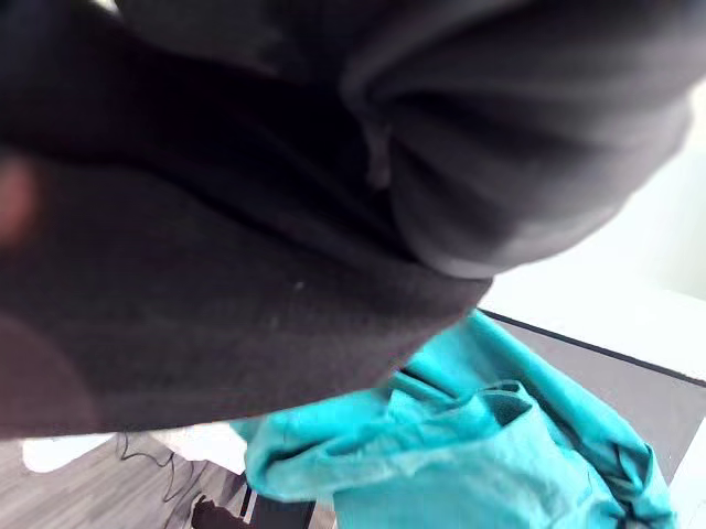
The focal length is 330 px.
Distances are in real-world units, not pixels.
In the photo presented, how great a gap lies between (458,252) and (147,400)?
66 millimetres

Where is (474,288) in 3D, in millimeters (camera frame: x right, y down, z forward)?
(27, 3, 82)

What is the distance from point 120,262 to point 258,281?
0.022 meters

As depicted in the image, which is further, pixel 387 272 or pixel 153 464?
pixel 153 464

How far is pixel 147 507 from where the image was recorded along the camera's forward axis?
1.026 meters

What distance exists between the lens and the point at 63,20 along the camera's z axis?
4.9 cm

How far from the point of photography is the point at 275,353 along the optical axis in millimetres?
66

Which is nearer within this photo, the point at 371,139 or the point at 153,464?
the point at 371,139

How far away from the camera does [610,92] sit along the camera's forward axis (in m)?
0.042

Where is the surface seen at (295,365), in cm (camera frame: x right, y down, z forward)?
(-1.4, 1.9, 7.0)

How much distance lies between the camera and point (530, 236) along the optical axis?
63mm

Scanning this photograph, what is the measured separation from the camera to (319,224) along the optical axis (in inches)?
2.53

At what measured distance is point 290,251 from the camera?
64 millimetres

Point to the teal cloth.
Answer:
(463, 452)

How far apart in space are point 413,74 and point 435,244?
0.031 metres

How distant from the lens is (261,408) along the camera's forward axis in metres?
0.075

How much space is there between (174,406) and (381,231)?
2.09 inches
